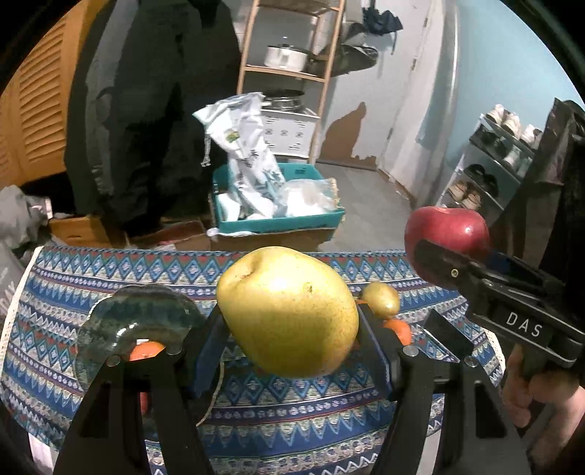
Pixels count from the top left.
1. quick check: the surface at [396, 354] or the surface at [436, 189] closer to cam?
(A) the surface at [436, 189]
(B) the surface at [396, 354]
B
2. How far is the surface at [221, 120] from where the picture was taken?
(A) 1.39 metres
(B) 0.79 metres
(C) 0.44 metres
C
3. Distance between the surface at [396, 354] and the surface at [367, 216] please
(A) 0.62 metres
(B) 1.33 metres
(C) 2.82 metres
B
